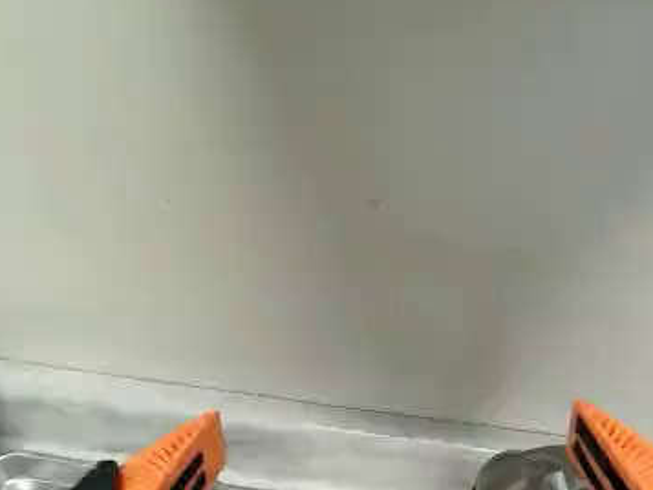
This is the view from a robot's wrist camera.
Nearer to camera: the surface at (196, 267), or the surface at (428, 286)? surface at (428, 286)
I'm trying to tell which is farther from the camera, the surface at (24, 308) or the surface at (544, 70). surface at (24, 308)
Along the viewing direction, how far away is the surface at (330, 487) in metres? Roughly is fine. 0.40
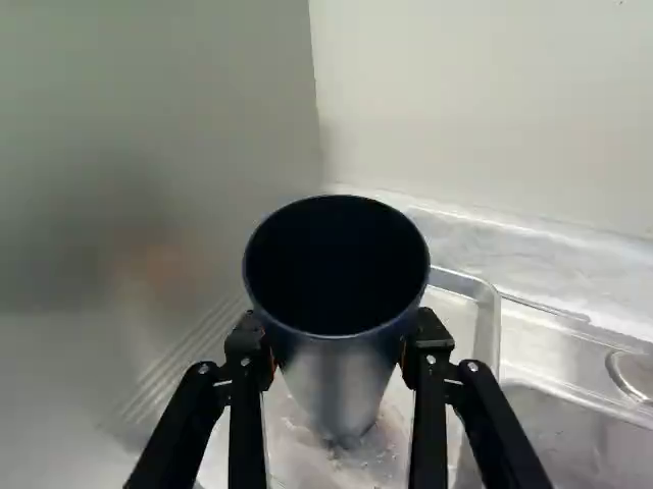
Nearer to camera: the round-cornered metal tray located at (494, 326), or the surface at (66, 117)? surface at (66, 117)
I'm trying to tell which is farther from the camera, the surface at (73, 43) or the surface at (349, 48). surface at (349, 48)
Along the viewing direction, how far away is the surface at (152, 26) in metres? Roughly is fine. 0.12
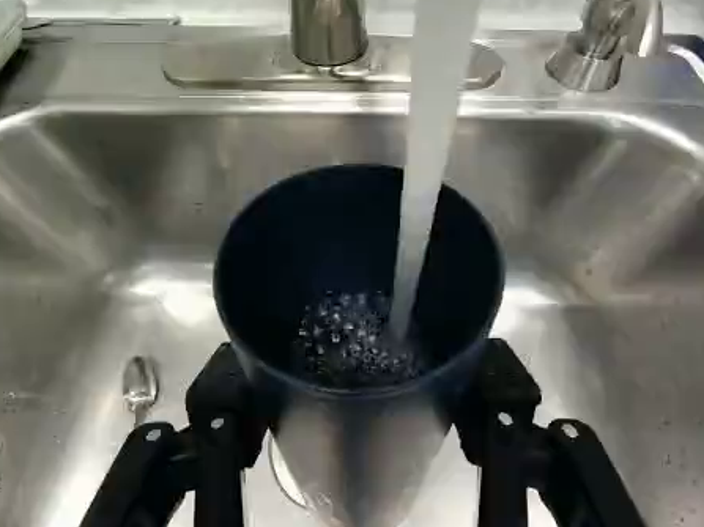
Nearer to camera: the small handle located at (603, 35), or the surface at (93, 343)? small handle located at (603, 35)
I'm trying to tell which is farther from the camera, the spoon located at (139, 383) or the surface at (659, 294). spoon located at (139, 383)
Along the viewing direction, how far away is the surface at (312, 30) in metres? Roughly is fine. 0.25
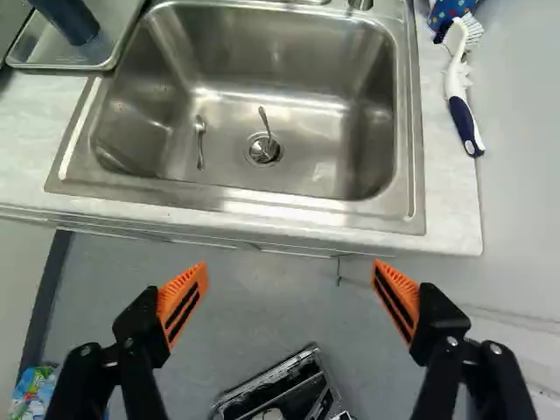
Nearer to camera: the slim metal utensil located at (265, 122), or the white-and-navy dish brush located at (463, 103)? white-and-navy dish brush
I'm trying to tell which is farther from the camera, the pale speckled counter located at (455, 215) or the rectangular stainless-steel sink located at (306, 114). rectangular stainless-steel sink
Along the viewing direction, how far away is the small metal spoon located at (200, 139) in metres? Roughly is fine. 0.58
